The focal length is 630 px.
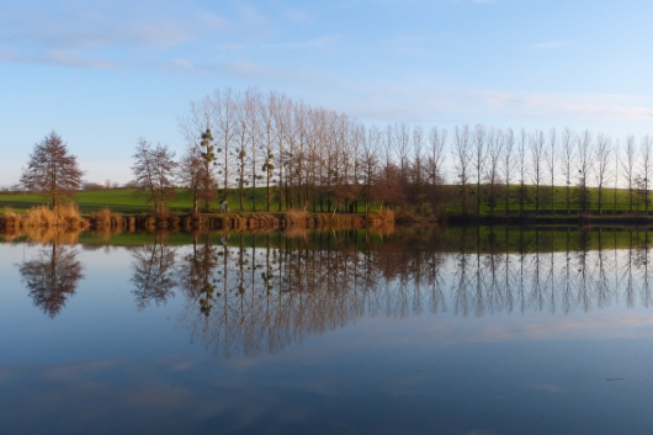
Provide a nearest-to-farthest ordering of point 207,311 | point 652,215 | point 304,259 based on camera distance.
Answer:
point 207,311 < point 304,259 < point 652,215

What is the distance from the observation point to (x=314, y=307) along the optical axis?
11.6 metres

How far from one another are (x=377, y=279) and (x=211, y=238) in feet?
60.4

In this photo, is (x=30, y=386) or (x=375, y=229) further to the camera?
(x=375, y=229)

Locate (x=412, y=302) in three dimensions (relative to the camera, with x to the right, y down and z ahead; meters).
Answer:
(1.67, 1.65, 12.24)

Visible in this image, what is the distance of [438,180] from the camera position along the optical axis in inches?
2717

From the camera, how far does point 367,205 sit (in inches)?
2219

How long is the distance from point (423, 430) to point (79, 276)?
13.0 metres

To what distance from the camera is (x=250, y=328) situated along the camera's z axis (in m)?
9.92

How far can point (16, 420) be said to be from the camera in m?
6.11

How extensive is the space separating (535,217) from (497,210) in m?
10.7

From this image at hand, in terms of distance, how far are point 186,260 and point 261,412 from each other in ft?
48.9

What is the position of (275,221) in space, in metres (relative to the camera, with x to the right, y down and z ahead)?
(-3.88, 0.28, 48.79)

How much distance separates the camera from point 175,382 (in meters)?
7.12

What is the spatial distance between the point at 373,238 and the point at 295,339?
24.6 m

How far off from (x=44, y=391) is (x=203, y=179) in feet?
133

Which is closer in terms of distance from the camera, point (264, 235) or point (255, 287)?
point (255, 287)

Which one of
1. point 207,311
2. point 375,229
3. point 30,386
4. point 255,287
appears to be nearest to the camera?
point 30,386

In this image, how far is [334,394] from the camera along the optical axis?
21.6 feet

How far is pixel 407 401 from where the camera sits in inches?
253

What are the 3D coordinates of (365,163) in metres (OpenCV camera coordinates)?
(3.69, -5.12, 59.58)

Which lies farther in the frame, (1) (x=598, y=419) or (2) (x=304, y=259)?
(2) (x=304, y=259)

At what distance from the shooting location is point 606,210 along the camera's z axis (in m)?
69.2
